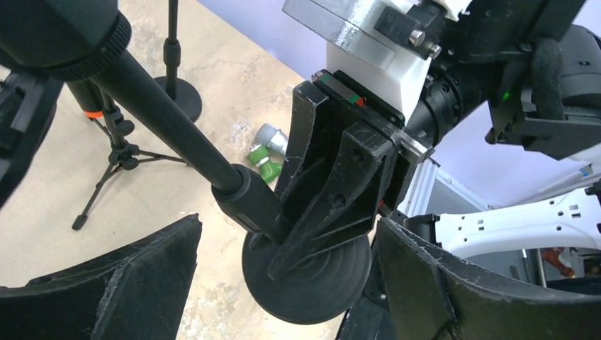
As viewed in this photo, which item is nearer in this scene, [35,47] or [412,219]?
[35,47]

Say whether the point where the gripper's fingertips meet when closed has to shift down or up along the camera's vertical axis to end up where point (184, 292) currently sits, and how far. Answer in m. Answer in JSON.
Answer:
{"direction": "down", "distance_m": 0.025}

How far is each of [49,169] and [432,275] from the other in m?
0.548

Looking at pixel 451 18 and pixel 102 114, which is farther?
pixel 102 114

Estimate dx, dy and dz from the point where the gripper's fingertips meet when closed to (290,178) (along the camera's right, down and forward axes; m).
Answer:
(-0.001, -0.020, 0.045)

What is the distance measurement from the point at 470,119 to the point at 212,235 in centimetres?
57.3

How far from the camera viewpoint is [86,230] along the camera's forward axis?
430 mm

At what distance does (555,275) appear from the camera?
29.64 inches

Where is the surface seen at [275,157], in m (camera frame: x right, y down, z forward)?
(-0.058, -0.029, 0.591)

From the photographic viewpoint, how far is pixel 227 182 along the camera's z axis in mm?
125

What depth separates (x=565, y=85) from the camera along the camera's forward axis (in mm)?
184

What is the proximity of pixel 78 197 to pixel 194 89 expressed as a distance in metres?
0.269

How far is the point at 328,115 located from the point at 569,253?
0.966 meters

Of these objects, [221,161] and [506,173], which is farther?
[506,173]

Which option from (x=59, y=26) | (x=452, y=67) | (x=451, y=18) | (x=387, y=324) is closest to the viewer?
(x=59, y=26)

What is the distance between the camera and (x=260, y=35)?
0.722 m

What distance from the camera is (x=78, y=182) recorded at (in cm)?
45.1

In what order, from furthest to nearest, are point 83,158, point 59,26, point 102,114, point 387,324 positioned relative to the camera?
point 387,324 > point 83,158 > point 102,114 > point 59,26

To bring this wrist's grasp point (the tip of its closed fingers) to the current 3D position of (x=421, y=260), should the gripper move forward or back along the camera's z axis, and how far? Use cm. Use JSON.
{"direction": "back", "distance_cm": 5.6}

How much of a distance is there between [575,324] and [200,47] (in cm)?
71.9

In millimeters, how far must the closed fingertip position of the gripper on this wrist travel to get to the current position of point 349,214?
59

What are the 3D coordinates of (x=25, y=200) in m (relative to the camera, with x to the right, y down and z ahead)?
(-0.387, 0.039, 0.417)

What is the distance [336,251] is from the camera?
237 mm

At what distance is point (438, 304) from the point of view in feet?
0.263

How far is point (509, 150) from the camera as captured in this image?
0.659 meters

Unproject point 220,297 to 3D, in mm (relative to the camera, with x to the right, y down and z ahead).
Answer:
(-129, 189, 461)

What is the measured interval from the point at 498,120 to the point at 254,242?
0.622 feet
